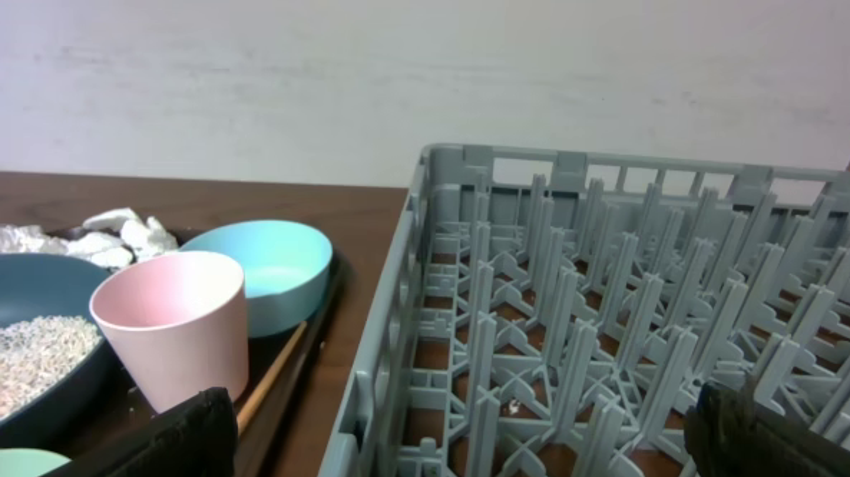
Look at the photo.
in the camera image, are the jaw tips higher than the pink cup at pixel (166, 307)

no

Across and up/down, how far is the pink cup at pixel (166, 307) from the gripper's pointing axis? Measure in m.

left by 0.180 meters / down by 0.078 meters

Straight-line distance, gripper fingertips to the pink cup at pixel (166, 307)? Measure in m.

0.264 meters

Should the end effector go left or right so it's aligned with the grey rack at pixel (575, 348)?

right

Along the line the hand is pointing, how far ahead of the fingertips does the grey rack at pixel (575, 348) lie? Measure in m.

0.130 meters

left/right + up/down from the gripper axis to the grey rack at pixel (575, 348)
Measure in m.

right by 0.063 meters / down by 0.074 meters

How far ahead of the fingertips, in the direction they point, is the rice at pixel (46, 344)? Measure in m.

0.191 meters

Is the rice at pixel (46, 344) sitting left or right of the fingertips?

left

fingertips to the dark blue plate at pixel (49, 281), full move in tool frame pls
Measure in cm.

left by 30.0 centimeters / down by 8.7 centimeters / forward by 22.7 centimeters

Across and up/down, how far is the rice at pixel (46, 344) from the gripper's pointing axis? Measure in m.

left by 0.284 meters / down by 0.117 meters

